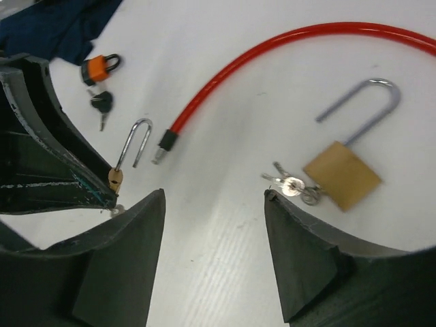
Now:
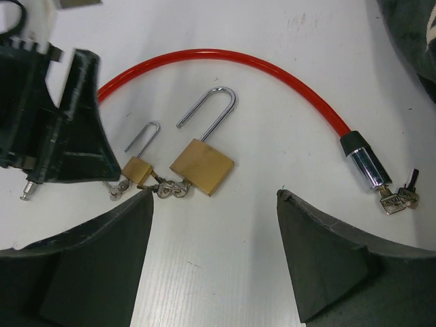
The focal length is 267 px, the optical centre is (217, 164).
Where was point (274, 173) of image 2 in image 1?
[434, 206]
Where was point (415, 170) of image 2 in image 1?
out of view
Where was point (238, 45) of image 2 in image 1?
[417, 21]
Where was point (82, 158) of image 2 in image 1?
moved
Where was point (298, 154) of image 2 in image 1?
out of view
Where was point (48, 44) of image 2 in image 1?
moved
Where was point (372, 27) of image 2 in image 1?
out of view
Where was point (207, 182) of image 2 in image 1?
[343, 196]
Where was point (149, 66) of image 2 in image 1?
[293, 39]
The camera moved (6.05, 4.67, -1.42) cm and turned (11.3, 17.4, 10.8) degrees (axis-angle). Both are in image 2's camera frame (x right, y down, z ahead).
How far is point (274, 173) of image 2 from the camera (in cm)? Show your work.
In image 1: (434, 206)
Lens distortion: small
Without the rotation = (434, 206) rotated by (-11.3, -17.4, -10.8) degrees = (336, 221)
Shift in x = 336 − 274 = 62 px
Pixels from centre = 336 − 217 = 119 px
Depth = (focal length × move right − pixels from centre × move ahead) / shift = (267 × 6.05 − 119 × (-1.42)) / 62 = (1615.35 − (-168.98)) / 62 = 1784.33 / 62 = 28.8 cm
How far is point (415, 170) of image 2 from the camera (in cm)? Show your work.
In image 1: out of view, so can't triangulate
Depth ≈ 25.4 cm
